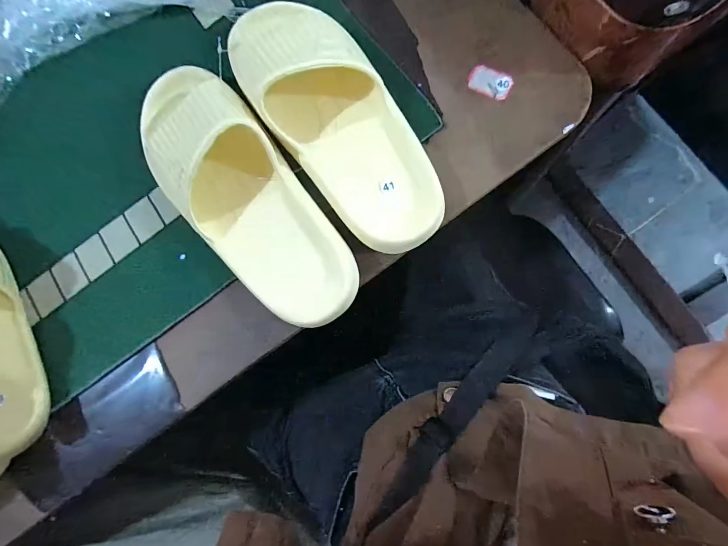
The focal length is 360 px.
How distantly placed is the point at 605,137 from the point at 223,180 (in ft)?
3.18

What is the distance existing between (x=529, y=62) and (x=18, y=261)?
1.771 feet

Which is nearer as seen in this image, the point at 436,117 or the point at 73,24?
the point at 436,117

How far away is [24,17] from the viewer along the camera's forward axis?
36.8 cm

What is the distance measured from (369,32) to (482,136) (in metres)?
0.15

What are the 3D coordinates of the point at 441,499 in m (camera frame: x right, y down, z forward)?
(0.055, 0.159, 0.253)

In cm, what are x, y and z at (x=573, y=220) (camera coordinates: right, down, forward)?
(55.5, -13.9, 95.5)

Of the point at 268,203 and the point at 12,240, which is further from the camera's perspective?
the point at 12,240

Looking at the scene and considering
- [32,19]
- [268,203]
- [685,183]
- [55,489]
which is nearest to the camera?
[268,203]

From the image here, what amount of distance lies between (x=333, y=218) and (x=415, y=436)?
20.5 centimetres

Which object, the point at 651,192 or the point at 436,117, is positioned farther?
the point at 651,192

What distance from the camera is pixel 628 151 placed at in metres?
0.91

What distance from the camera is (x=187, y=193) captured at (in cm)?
28.6

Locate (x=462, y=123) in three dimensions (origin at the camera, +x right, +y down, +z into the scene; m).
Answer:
(0.088, -0.133, 0.319)

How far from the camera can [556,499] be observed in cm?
18.8

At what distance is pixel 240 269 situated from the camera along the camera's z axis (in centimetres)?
30.0

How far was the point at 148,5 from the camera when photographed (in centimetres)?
36.0

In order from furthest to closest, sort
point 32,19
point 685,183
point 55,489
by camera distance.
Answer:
point 685,183 → point 32,19 → point 55,489

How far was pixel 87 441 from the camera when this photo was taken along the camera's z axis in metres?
0.34

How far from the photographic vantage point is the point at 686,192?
93.1 cm

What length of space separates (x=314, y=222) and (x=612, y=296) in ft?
3.14

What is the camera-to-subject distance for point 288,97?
0.29 metres

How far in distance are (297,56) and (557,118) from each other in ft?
0.74
